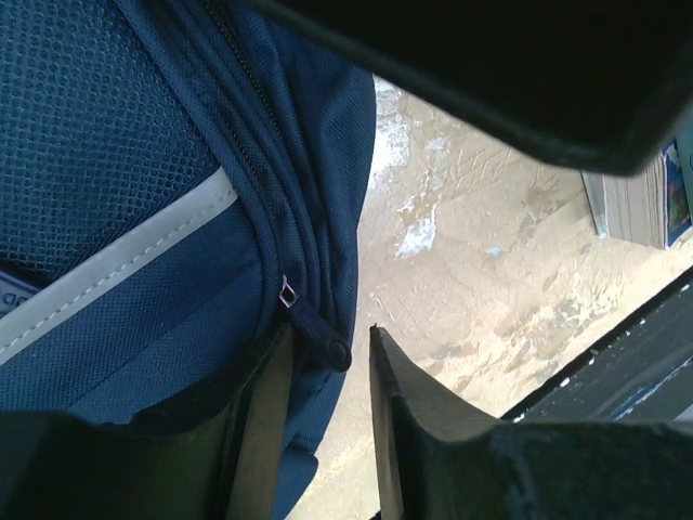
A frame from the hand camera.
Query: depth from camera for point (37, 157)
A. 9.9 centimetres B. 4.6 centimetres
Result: A
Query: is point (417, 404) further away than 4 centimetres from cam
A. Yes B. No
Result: A
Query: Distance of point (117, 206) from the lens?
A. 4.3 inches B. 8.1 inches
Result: A
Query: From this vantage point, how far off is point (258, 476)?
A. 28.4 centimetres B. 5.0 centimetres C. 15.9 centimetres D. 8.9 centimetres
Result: D
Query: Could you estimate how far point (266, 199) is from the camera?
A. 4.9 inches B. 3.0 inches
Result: A
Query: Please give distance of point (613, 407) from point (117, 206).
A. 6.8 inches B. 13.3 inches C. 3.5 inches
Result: B
